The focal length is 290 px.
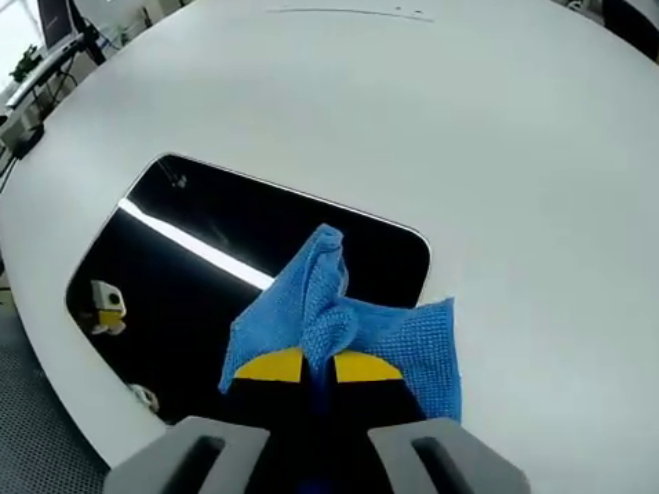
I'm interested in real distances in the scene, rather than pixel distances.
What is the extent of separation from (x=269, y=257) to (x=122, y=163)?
202mm

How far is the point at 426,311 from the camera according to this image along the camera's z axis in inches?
4.05

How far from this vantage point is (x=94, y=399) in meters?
0.125

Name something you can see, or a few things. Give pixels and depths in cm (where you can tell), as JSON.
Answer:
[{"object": "blue cleaning cloth", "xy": [342, 326], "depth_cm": 10.1}, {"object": "dark rectangular mirror", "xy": [204, 257]}, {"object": "white table", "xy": [425, 105], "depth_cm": 21.1}]

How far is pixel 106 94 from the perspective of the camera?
13.12 inches

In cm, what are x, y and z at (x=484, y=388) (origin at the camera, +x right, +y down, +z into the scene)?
(7.8, 7.1, 11.7)

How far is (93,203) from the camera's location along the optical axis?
205 millimetres

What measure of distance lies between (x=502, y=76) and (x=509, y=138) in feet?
0.367

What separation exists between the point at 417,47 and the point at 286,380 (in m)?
0.343

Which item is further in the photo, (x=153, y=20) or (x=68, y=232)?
(x=153, y=20)

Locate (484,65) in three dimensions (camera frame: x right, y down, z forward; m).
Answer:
(0.179, -0.192, 0.240)

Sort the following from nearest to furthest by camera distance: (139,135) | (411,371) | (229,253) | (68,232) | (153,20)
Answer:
(411,371) → (229,253) → (68,232) → (139,135) → (153,20)

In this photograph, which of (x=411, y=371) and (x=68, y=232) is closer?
(x=411, y=371)

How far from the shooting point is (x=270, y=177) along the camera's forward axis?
18.9cm

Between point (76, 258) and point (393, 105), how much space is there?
0.301m

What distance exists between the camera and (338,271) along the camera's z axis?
0.367 ft

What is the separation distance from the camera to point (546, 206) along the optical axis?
15.7cm

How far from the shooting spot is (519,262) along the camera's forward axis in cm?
14.3
